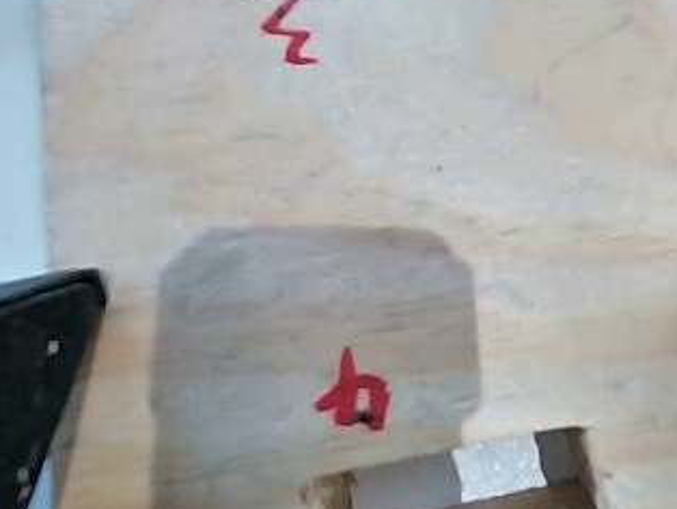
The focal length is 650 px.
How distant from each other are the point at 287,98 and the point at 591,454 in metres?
0.071

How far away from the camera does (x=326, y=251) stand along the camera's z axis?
9.9 cm

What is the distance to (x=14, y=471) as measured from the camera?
0.082m

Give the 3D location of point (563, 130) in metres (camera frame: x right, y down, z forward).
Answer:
(0.036, -0.020, 0.101)

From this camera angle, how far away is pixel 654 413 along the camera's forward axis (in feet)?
0.282

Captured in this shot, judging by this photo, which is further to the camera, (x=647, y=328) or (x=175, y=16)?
(x=175, y=16)

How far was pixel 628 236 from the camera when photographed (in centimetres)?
9.5

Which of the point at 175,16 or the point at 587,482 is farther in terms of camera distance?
the point at 175,16

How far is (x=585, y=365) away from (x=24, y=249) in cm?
10.4

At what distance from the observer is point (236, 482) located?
0.090 metres

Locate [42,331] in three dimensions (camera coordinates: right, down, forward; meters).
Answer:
(-0.037, 0.010, 0.087)

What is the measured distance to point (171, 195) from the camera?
0.105m

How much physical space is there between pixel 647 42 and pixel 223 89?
2.79 inches

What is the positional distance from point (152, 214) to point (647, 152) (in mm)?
78

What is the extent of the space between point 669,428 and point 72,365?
8.1 centimetres

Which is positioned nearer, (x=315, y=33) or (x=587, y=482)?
(x=587, y=482)

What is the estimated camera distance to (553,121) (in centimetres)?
10.2

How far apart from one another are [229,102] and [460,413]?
0.061 meters

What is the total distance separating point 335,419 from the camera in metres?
0.091

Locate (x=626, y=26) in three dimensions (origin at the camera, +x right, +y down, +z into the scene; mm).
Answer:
(48, -38, 105)

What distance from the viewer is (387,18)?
4.34 inches
